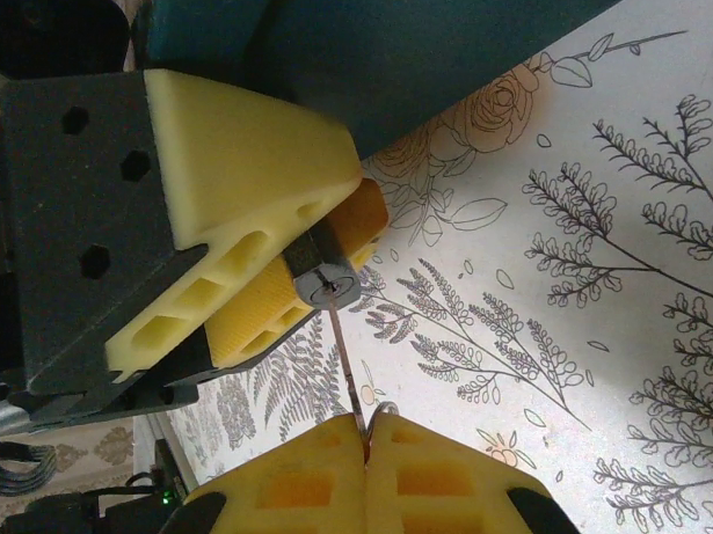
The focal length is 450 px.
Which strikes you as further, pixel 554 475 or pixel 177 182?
pixel 554 475

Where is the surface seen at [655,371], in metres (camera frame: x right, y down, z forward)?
(0.062, 0.022, 0.093)

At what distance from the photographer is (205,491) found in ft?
0.212

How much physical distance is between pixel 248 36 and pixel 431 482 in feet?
0.275

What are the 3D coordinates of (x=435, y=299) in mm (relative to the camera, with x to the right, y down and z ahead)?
(25, 10, 145)

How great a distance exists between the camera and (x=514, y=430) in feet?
0.401

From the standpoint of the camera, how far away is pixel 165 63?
84 mm

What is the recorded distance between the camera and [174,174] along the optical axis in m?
0.071

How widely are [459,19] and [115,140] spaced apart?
70mm

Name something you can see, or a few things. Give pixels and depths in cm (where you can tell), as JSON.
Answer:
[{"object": "key", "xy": [347, 373]}, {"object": "padlock", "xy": [329, 289], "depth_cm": 10.3}]

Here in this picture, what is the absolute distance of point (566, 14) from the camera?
97 millimetres

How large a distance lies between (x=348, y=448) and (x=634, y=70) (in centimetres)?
9.5

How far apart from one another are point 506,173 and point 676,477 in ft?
0.258

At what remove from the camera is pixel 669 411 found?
0.297 ft

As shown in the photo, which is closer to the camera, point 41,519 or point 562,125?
point 562,125

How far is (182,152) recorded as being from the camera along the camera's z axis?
0.073 meters

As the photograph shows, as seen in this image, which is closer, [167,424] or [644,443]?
[644,443]

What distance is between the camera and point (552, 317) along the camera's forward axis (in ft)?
0.366
